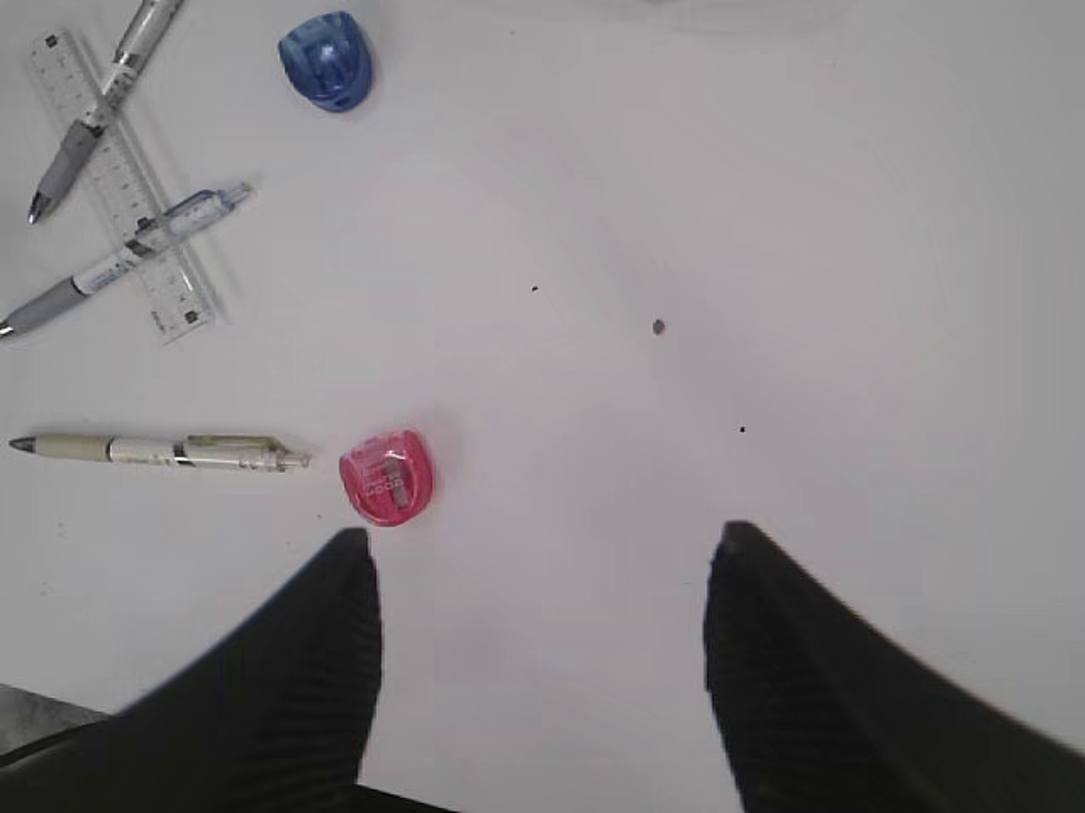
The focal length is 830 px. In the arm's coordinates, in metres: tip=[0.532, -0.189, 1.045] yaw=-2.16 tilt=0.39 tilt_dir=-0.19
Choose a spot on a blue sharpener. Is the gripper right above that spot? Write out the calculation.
Blue sharpener: pixel (326, 58)
Spot straight below the gripper: (615, 394)
Error right in the image ≈ -0.131 m
Error up in the image ≈ 0.151 m
Image right, in the arm's axes = (cos(yaw), sin(yaw)) = (cos(-2.16), sin(-2.16)) = (-0.556, -0.831)
Image up, in the arm's axes = (-sin(yaw), cos(yaw)) = (0.831, -0.556)
Move = error right × image right + error up × image up = -0.131 × (-0.556, -0.831) + 0.151 × (0.831, -0.556) = (0.198, 0.025) m
Target = tip + move = (0.532, -0.189) + (0.198, 0.025) = (0.730, -0.164) m
Distance to move = √(0.198² + 0.025²) = 0.200 m
Lined up (within 0.02 m)? 0.200 ≥ 0.02, so no
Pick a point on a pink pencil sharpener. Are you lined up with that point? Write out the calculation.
Pink pencil sharpener: pixel (387, 476)
Spot straight below the gripper: (615, 394)
Error right in the image ≈ -0.100 m
Error up in the image ≈ -0.037 m
Image right, in the arm's axes = (cos(yaw), sin(yaw)) = (cos(-2.16), sin(-2.16)) = (-0.556, -0.831)
Image up, in the arm's axes = (-sin(yaw), cos(yaw)) = (0.831, -0.556)
Move = error right × image right + error up × image up = -0.100 × (-0.556, -0.831) + (-0.037) × (0.831, -0.556) = (0.025, 0.104) m
Target = tip + move = (0.532, -0.189) + (0.025, 0.104) = (0.557, -0.085) m
Distance to move = √(0.025² + 0.104²) = 0.107 m
Lined up (within 0.02 m)? 0.107 ≥ 0.02, so no
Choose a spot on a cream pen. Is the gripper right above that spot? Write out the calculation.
Cream pen: pixel (161, 451)
Spot straight below the gripper: (615, 394)
Error right in the image ≈ -0.212 m
Error up in the image ≈ -0.029 m
Image right, in the arm's axes = (cos(yaw), sin(yaw)) = (cos(-2.16), sin(-2.16)) = (-0.556, -0.831)
Image up, in the arm's axes = (-sin(yaw), cos(yaw)) = (0.831, -0.556)
Move = error right × image right + error up × image up = -0.212 × (-0.556, -0.831) + (-0.029) × (0.831, -0.556) = (0.094, 0.192) m
Target = tip + move = (0.532, -0.189) + (0.094, 0.192) = (0.626, 0.003) m
Distance to move = √(0.094² + 0.192²) = 0.214 m
Lined up (within 0.02 m)? 0.214 ≥ 0.02, so no
